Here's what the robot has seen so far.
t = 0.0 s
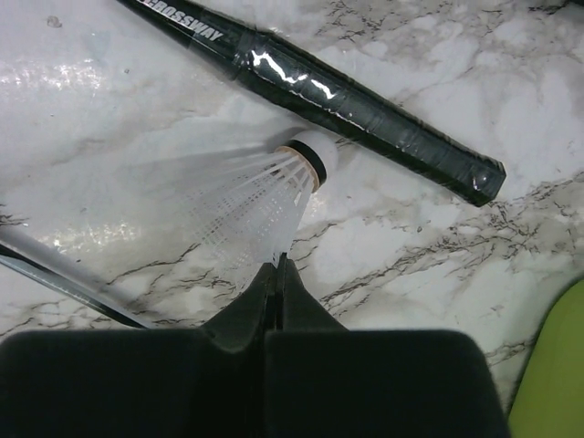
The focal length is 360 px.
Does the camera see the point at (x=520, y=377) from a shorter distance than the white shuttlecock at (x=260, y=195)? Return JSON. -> {"value": false}
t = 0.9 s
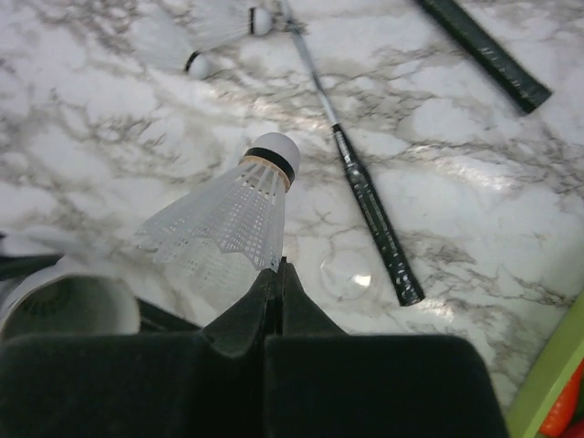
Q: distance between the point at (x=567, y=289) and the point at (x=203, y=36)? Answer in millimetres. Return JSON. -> {"value_mm": 488}
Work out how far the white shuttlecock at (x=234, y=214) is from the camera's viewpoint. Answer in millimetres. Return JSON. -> {"value_mm": 164}
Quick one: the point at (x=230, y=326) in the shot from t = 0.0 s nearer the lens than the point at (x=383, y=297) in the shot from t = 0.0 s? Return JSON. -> {"value": true}
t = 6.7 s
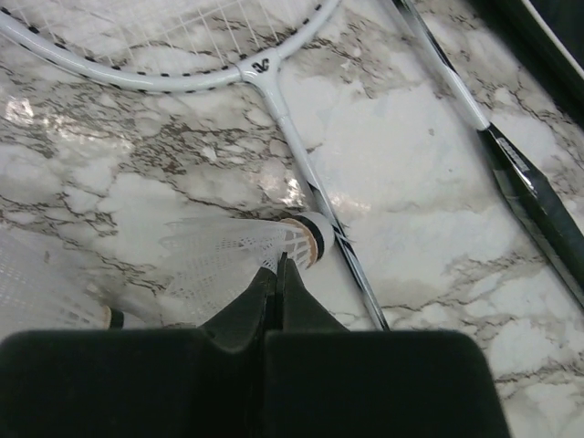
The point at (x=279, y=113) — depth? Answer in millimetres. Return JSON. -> {"value_mm": 176}
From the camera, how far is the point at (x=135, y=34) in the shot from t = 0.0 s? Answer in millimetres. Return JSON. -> {"value_mm": 142}
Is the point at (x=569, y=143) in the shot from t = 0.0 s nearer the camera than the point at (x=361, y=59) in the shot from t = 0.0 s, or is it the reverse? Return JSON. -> {"value": "point at (x=361, y=59) in the shot from t = 0.0 s"}
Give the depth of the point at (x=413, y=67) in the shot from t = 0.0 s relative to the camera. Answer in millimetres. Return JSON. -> {"value_mm": 189}
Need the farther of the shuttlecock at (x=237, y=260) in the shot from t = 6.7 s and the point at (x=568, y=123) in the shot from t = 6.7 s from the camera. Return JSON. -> {"value": "point at (x=568, y=123) in the shot from t = 6.7 s"}
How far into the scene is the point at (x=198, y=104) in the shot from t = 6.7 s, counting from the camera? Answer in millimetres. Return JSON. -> {"value_mm": 169}
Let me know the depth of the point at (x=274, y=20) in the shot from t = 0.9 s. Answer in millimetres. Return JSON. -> {"value_mm": 395}
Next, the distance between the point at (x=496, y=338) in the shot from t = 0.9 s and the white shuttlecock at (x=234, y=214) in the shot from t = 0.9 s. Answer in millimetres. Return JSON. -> {"value_mm": 365}
